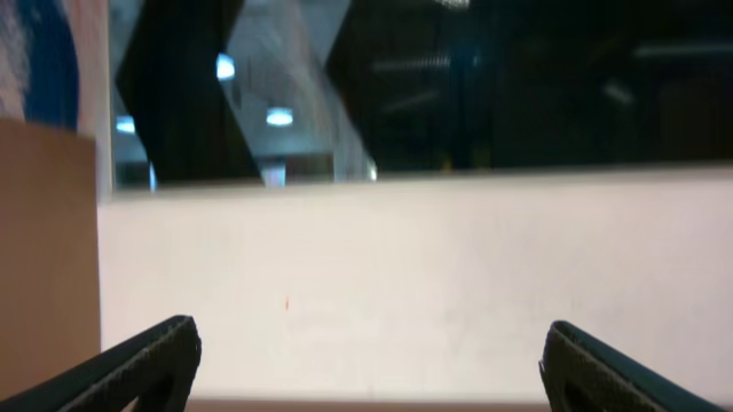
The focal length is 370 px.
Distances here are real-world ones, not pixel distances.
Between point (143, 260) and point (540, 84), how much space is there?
2.573 ft

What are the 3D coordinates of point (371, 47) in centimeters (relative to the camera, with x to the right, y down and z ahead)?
(0.4, -28.7, 66.8)

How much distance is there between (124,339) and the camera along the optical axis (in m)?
0.690

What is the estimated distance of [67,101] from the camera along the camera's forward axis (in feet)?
2.055

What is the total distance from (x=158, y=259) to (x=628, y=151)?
0.858 meters

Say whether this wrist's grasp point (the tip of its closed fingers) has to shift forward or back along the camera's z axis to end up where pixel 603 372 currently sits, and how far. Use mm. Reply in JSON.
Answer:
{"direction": "back", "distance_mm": 24}

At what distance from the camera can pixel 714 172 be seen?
0.609 metres

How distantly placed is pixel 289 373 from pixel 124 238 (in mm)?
396

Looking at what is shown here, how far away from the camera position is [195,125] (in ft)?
2.280

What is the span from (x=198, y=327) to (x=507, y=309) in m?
0.550

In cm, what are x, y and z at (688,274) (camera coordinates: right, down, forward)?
(52.4, 11.0, 60.3)

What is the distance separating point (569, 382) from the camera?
0.271ft

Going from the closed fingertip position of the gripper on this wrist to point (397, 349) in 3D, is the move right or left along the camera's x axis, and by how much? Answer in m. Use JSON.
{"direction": "right", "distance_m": 0.051}

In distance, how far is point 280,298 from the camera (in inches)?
26.08

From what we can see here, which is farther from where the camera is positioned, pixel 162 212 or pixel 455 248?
pixel 162 212

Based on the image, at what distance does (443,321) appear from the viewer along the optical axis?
2.078 ft

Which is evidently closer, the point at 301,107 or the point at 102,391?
the point at 102,391

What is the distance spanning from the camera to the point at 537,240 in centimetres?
62.2

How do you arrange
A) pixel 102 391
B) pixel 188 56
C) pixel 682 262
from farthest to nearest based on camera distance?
1. pixel 188 56
2. pixel 682 262
3. pixel 102 391

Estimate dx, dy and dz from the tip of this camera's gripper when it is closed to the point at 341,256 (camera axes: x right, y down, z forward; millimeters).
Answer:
(-47, 54, 557)

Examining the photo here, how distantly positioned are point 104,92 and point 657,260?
3.373 feet

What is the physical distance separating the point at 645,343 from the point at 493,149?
1.336 feet

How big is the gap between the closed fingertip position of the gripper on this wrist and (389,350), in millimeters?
589

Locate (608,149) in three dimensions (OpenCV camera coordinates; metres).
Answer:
(0.413, -0.099, 0.636)

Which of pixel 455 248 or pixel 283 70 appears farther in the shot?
pixel 283 70

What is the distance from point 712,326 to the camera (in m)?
0.599

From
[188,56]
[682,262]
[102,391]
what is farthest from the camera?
[188,56]
